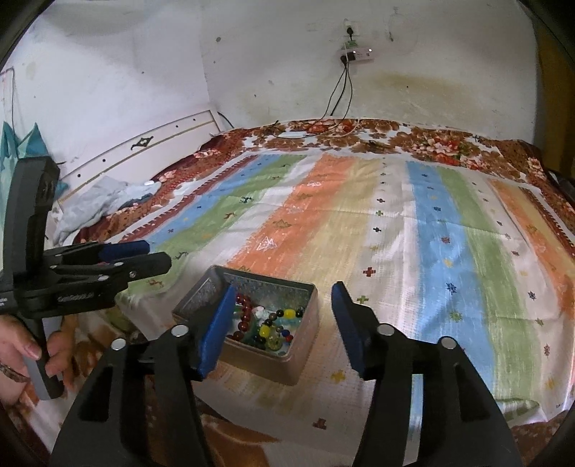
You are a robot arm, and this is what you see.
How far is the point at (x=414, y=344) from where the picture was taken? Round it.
I'd say 7cm.
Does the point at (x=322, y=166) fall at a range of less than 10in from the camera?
No
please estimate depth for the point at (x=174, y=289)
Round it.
It's roughly 33cm from the lens.
